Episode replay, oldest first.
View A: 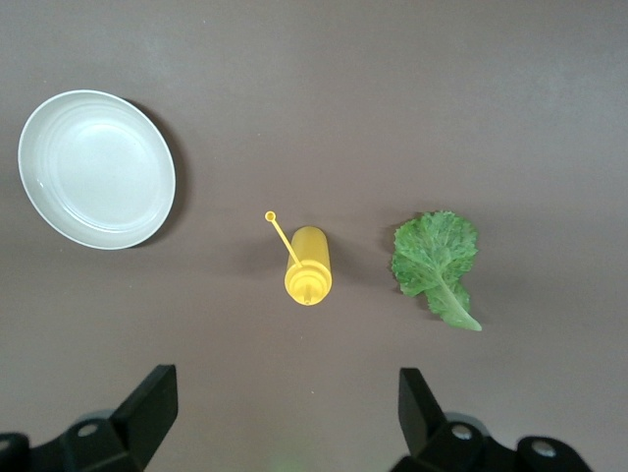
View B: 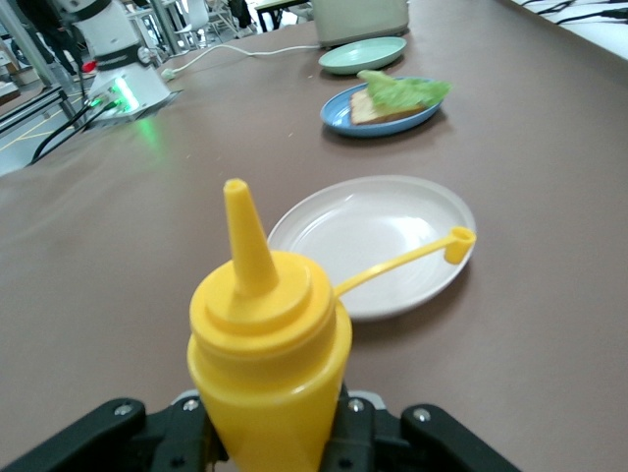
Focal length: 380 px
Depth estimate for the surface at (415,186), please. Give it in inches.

16.1 inches

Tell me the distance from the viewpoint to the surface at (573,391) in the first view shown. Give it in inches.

22.5 inches

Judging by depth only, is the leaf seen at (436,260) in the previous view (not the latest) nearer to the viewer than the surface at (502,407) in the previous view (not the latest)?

yes

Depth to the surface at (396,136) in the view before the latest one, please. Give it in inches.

18.7 inches

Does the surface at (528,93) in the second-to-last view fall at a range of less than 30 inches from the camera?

yes

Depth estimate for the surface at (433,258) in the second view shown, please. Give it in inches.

13.4 inches

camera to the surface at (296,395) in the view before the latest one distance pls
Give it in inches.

23.1 inches

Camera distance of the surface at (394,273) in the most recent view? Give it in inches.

13.4 inches

